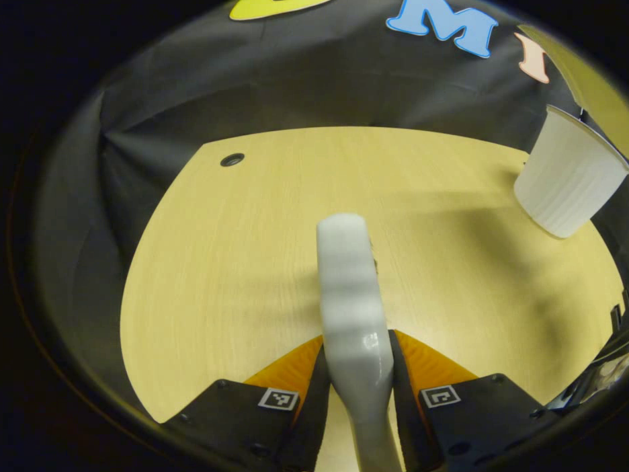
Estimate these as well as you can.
* **depth of the desktop near (230, 276):** 0.253 meters
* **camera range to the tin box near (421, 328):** not found
* **viewer distance to the spot at pixel (469, 223):** 0.270 meters
